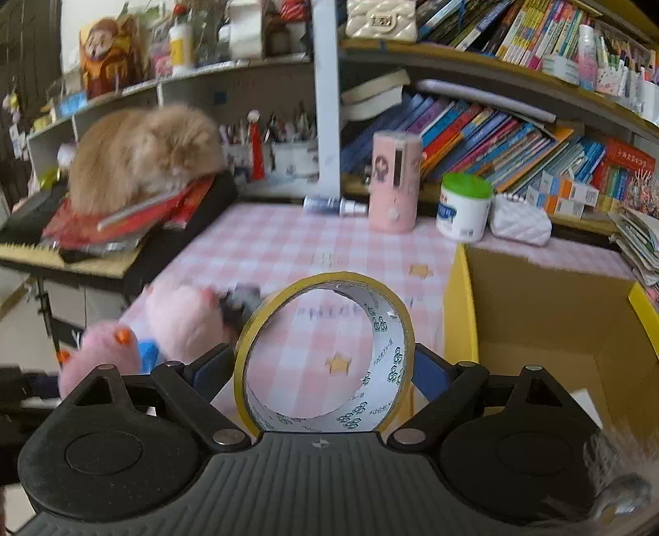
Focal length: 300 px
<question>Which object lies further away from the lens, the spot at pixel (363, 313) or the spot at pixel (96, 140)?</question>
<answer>The spot at pixel (96, 140).</answer>
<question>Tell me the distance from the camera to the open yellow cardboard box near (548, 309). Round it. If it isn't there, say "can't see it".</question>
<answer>26 centimeters.</answer>
